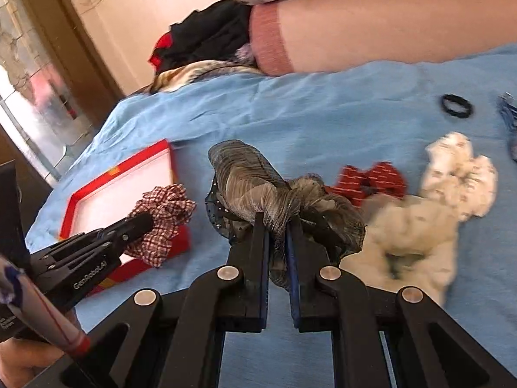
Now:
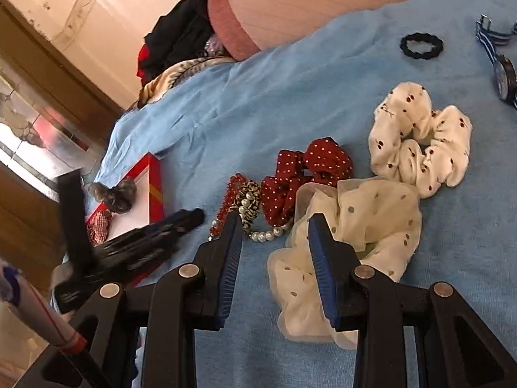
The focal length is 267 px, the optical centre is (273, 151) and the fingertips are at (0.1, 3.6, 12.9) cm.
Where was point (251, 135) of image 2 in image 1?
[292, 147]
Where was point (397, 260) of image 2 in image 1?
[449, 261]
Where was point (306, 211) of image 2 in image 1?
[371, 218]
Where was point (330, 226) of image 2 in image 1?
[400, 230]
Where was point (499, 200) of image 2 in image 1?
[509, 230]
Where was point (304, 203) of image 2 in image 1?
[369, 212]
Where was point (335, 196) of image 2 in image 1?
[403, 208]
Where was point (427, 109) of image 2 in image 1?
[467, 155]
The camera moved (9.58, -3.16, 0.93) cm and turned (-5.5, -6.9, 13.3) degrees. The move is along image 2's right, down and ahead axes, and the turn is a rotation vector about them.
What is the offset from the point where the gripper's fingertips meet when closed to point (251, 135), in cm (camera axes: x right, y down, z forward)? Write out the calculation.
In image 1: (292, 147)
Lens distortion: small
Without the rotation = (292, 147) rotated by (5.5, 6.9, -13.3) degrees = (320, 113)
Parallax in x = 320 - 251 = 69 px
Pixels from centre = 320 - 273 = 47 px
Depth = (focal length * move right - pixels from centre * move ahead) / parallax = (267 * 9.58 - 47 * 0.93) / 69 = (2557.86 - 43.71) / 69 = 2514.15 / 69 = 36.4 cm
Right of the camera = (x - centre x) * depth / focal length = (251 - 273) * 36.4 / 267 = -3.0 cm
Down from the camera = (y - centre y) * depth / focal length = (135 - 151) * 36.4 / 267 = -2.2 cm
Offset = (right, down, depth) - fingertips = (-3.0, -2.2, 36.4) - (0.1, 3.6, 12.9) = (-3.1, -5.8, 23.5) cm
Is that point where the fingertips would close? no
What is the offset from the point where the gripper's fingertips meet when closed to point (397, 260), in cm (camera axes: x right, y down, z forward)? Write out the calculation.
In image 1: (449, 261)
Lens distortion: too large to triangulate
Depth ~ 14.3 cm
Right of the camera ~ 7.7 cm
Down from the camera ~ 6.8 cm
Offset = (right, down, depth) - fingertips = (7.7, 6.8, 14.3) - (0.1, 3.6, 12.9) = (7.6, 3.2, 1.4) cm
Is that point where the fingertips would close? no
